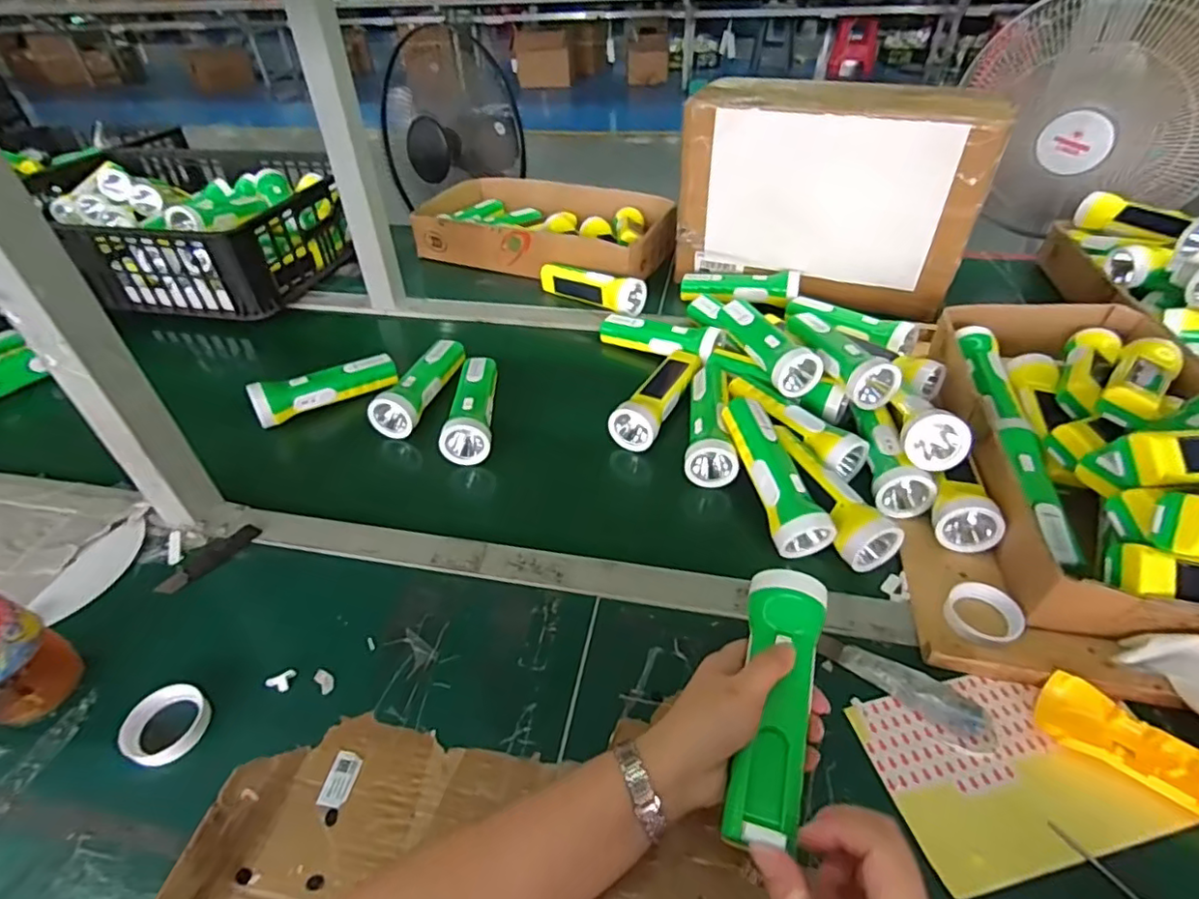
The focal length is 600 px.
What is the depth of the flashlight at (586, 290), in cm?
89.3
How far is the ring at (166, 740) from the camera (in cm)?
44.1
